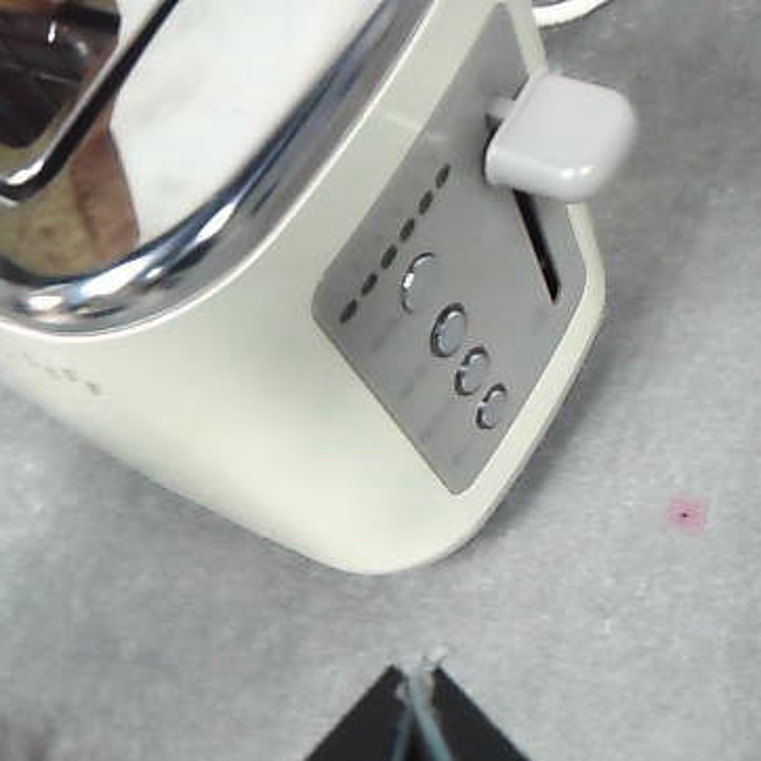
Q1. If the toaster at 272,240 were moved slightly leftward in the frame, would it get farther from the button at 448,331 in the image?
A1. Yes

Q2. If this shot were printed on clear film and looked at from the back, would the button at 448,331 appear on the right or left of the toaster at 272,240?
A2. Left

